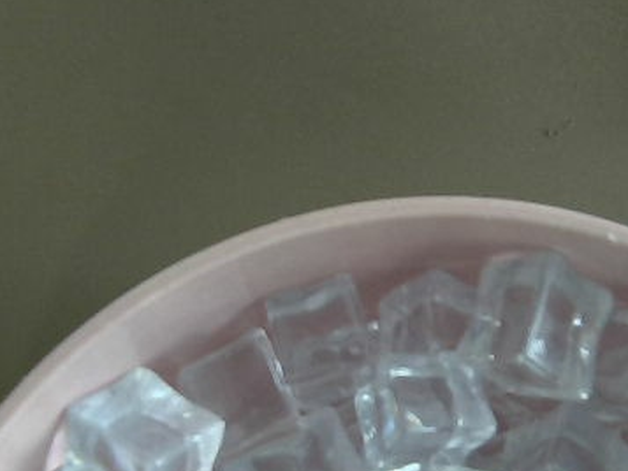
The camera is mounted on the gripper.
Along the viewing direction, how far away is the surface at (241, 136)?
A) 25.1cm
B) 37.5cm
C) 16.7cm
A
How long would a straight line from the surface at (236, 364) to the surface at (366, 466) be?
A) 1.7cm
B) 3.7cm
B
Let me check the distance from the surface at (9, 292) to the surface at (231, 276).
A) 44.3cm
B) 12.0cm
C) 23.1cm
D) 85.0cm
B
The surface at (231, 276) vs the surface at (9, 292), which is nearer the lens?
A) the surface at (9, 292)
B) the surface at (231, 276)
B
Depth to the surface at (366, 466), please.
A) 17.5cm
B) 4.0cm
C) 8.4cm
A
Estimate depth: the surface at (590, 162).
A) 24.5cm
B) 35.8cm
A
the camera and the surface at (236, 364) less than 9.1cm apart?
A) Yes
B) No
B
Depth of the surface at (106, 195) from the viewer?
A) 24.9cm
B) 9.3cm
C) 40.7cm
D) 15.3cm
A
